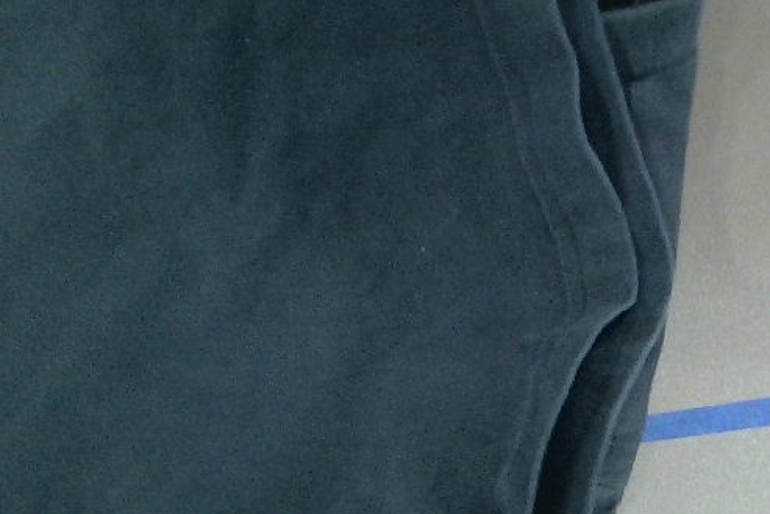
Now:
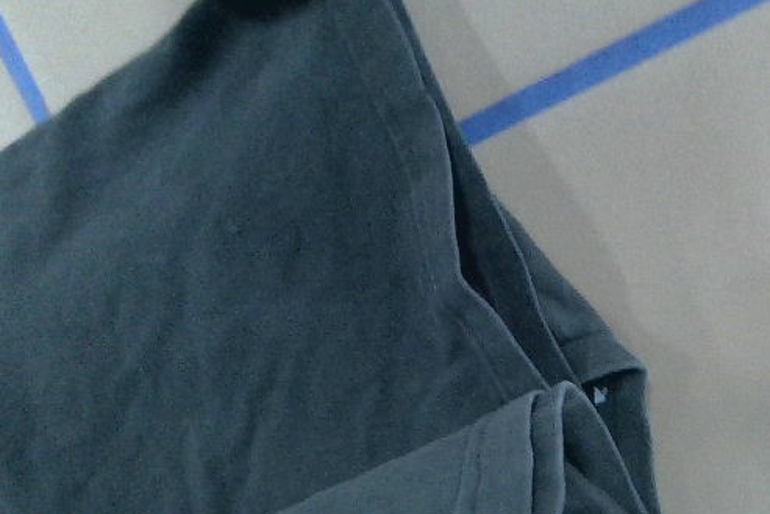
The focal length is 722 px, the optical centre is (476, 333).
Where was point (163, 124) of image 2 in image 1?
out of view
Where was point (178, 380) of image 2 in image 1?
out of view
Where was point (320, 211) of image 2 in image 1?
out of view
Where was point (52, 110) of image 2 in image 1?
out of view
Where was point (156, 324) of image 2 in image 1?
out of view
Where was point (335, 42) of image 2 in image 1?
out of view
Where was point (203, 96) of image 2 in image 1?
out of view
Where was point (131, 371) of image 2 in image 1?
out of view
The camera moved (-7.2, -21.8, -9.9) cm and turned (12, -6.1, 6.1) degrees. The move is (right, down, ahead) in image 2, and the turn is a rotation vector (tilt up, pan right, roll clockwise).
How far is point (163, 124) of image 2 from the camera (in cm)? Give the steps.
Same point in image 1: out of view, so can't triangulate
Depth by eye ≈ 28.4 cm
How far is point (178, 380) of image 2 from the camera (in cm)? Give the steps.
Same point in image 1: out of view, so can't triangulate
Depth by eye ≈ 31.1 cm
